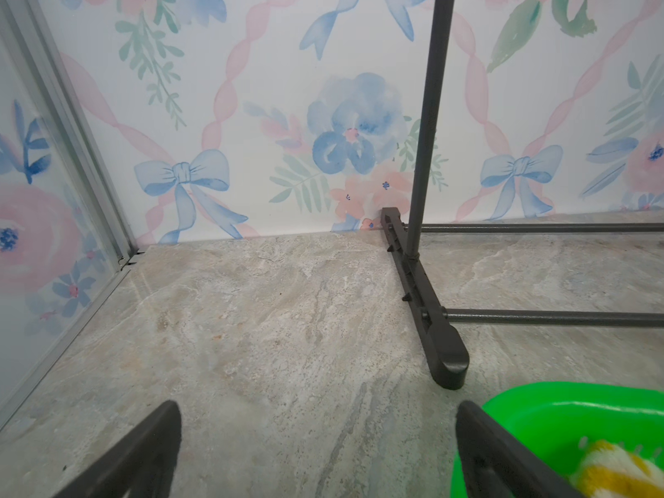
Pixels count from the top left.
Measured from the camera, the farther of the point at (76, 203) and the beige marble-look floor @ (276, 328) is the point at (76, 203).
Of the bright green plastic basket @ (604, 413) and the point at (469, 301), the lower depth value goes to the bright green plastic basket @ (604, 413).
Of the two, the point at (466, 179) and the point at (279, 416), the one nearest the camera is the point at (279, 416).
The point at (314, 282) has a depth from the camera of 35.8 cm.
